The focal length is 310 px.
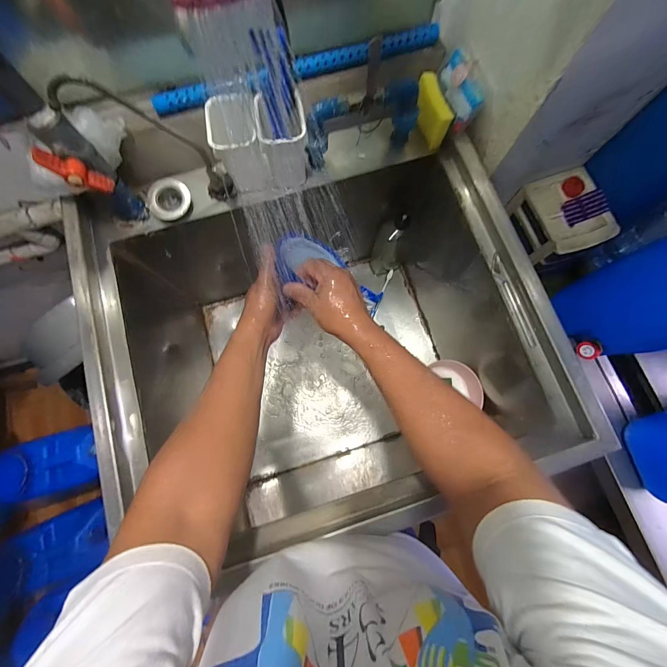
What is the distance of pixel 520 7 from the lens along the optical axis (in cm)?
42.2

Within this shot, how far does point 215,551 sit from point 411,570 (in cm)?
20.6

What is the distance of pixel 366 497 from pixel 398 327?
1.840 feet

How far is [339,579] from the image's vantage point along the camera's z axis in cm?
32.5

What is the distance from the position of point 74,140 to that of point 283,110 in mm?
298

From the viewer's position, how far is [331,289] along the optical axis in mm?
383

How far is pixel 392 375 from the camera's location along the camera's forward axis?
0.353 m

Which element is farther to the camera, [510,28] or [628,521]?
[628,521]

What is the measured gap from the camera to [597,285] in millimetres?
616

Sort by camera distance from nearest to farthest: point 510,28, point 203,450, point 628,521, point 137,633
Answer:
point 137,633 < point 203,450 < point 510,28 < point 628,521

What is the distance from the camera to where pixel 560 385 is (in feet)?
1.601

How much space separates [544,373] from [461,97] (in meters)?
0.486

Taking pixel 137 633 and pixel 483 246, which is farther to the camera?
pixel 483 246

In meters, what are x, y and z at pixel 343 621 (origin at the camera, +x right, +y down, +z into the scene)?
(0.008, 0.252, 0.271)

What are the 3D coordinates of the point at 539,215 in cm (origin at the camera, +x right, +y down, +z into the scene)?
(42.8, -24.5, 64.3)

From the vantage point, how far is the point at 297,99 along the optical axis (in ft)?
1.580

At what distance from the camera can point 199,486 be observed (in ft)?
0.983

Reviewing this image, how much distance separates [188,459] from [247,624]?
0.145 meters

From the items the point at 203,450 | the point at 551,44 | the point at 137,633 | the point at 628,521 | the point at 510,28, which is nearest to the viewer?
the point at 137,633

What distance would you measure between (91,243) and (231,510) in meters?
0.527

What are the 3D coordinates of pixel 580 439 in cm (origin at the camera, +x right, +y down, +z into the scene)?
(37.8, 16.3, 47.5)

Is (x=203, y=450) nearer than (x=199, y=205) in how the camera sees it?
Yes

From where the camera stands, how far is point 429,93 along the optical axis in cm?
54.3
